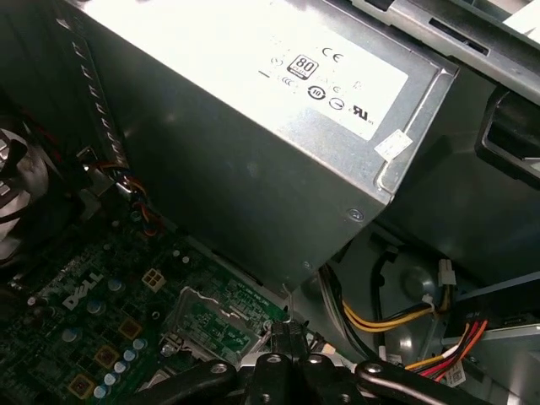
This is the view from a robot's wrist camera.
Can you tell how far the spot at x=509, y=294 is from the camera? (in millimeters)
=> Roughly 203 mm.
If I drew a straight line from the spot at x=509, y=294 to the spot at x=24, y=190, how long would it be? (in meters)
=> Roughly 0.275 m.
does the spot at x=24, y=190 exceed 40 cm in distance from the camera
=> No.
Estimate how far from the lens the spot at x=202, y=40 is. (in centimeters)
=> Roughly 12.2 cm.
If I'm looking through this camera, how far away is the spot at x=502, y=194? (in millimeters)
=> Roughly 189 mm.
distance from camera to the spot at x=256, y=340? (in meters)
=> Roughly 0.210 m.
